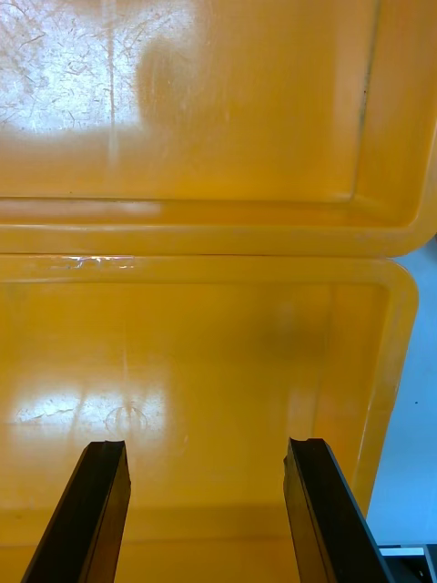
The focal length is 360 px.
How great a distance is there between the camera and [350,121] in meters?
0.22

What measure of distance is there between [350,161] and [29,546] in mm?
411

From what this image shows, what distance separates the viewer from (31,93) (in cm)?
20.5

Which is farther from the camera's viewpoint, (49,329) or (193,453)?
(193,453)

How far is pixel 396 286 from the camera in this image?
18.4cm

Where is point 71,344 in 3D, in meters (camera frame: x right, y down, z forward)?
(-0.099, 0.045, 0.256)

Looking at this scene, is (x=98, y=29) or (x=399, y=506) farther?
(x=399, y=506)

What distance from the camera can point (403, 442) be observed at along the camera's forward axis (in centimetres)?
30.1

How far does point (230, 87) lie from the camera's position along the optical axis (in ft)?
0.69

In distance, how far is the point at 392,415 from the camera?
0.29 m

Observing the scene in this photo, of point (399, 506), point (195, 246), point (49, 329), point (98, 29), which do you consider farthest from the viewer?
point (399, 506)

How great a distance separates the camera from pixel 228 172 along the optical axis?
22.5 cm

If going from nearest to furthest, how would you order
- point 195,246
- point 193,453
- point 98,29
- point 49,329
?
point 195,246, point 98,29, point 49,329, point 193,453

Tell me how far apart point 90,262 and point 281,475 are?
25.0cm

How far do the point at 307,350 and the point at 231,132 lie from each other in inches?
6.37

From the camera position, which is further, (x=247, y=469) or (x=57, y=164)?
(x=247, y=469)

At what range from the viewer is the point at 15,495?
298 millimetres

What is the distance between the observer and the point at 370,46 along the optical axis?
20.6 centimetres

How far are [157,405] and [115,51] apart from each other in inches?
9.41

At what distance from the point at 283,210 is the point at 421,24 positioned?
0.355 feet

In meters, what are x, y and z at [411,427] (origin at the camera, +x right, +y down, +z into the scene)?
(0.170, 0.122, 0.297)

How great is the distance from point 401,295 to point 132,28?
20.7 centimetres

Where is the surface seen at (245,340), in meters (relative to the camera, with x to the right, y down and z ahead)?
(0.026, 0.042, 0.262)
